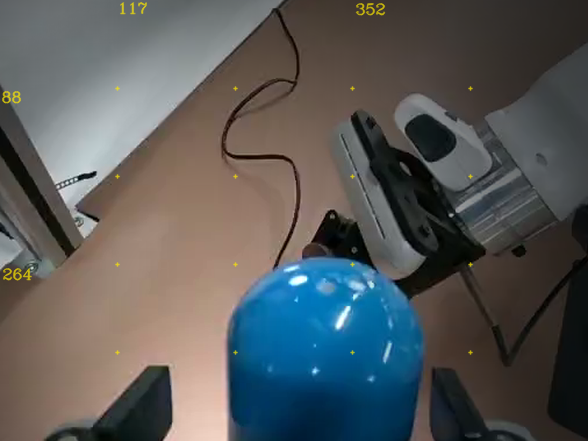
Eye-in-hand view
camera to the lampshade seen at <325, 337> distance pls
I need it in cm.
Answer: 10.7 cm.
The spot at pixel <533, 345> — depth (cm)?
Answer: 46.3 cm.
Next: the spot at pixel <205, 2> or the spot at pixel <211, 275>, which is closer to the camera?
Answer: The spot at pixel <211, 275>.
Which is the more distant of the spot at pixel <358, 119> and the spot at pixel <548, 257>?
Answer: The spot at pixel <548, 257>.
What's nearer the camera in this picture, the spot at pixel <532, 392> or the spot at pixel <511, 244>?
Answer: The spot at pixel <511, 244>.
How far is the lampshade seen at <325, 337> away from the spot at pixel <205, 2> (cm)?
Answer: 73.3 cm.
